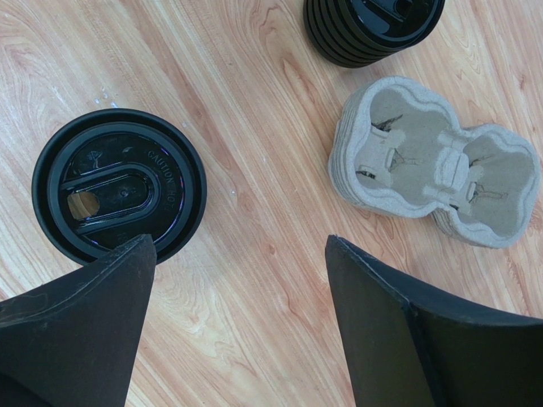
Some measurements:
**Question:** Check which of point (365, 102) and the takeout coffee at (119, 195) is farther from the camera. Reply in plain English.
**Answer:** Measured from the camera, the farther of point (365, 102) and the takeout coffee at (119, 195) is point (365, 102).

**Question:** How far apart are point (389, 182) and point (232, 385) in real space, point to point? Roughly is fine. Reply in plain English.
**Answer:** Point (389, 182) and point (232, 385) are 234 mm apart.

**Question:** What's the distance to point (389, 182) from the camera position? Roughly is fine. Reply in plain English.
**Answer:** Measured from the camera, point (389, 182) is 343 mm away.

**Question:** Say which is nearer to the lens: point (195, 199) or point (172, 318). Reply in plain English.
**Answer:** The nearer to the camera, of point (195, 199) and point (172, 318), is point (195, 199).

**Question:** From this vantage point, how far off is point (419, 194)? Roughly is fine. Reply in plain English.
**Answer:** In this image, the depth of point (419, 194) is roughly 322 mm.

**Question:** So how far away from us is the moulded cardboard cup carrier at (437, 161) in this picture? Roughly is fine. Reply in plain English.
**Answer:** The moulded cardboard cup carrier at (437, 161) has a depth from the camera of 317 mm.

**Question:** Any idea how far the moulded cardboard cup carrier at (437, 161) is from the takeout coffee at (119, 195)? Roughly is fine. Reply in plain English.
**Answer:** As the crow flies, the moulded cardboard cup carrier at (437, 161) to the takeout coffee at (119, 195) is 258 mm.

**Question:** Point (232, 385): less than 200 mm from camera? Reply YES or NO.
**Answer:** NO

